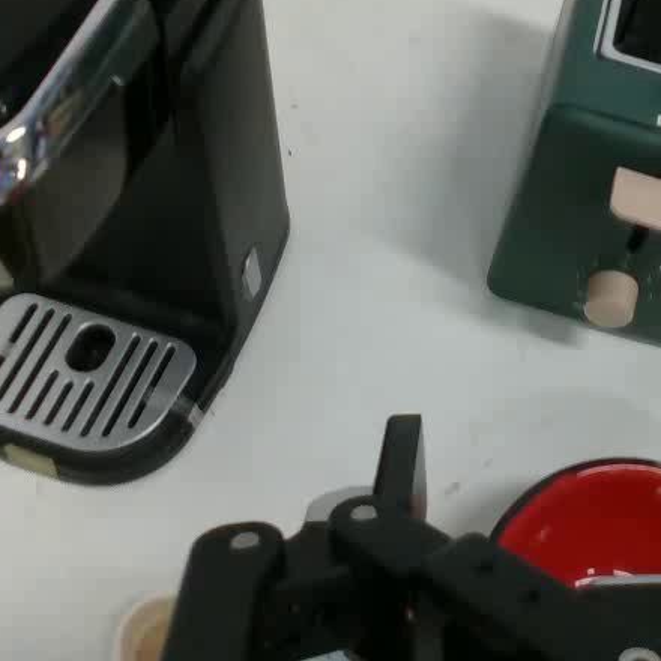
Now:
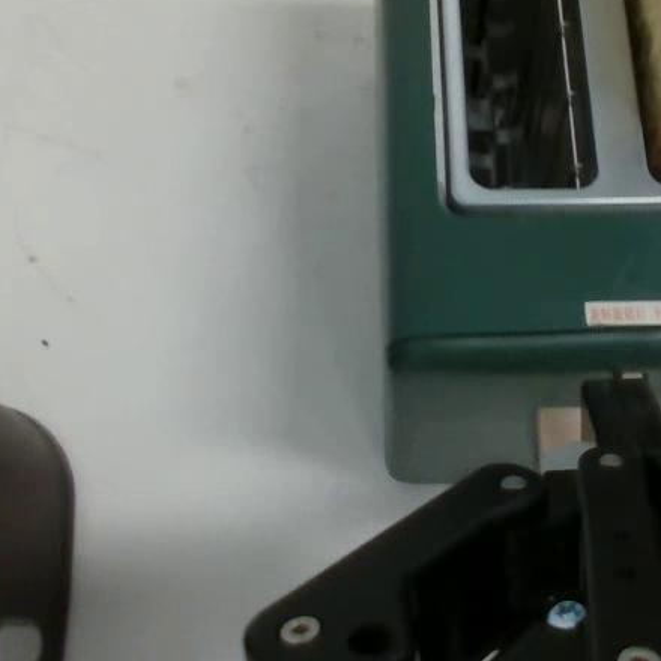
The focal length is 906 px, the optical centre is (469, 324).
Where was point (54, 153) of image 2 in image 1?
[324, 55]
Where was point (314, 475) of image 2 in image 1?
[437, 274]
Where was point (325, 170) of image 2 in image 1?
[491, 113]
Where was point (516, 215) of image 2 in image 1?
[632, 69]
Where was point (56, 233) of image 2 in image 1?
[313, 97]
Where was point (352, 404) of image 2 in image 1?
[472, 244]
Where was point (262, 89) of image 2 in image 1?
[463, 58]
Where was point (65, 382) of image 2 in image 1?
[297, 177]
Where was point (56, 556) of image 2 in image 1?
[275, 254]
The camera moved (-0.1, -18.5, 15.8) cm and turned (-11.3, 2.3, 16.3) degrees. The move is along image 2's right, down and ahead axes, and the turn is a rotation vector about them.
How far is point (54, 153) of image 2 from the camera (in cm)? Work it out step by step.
Same point in image 1: (324, 55)
Lens distortion: small
With the camera's turn undone = (324, 55) rotated by (11.3, -2.3, -16.3) degrees = (171, -92)
Parallax in y = -92 − 153 = -245 px
Pixels from centre = -92 − 324 = -416 px
Depth = (focal length × move down − pixels from centre × move ahead) ÷ parallax = (906 × (-18.5) − (-416) × 15.8) ÷ (-245) = (-16761 − (-6572.8)) ÷ (-245) = -10188.2 ÷ (-245) = 41.6 cm
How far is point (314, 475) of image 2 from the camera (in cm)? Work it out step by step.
Same point in image 1: (437, 274)
Lens distortion: small
With the camera's turn undone = (437, 274) rotated by (11.3, -2.3, -16.3) degrees = (360, 109)
Parallax in y = 109 − 475 = -366 px
Pixels from centre = 109 − 324 = -215 px
Depth = (focal length × move down − pixels from centre × move ahead) ÷ parallax = (906 × (-18.5) − (-215) × 15.8) ÷ (-366) = (-16761 − (-3397)) ÷ (-366) = -13364 ÷ (-366) = 36.5 cm
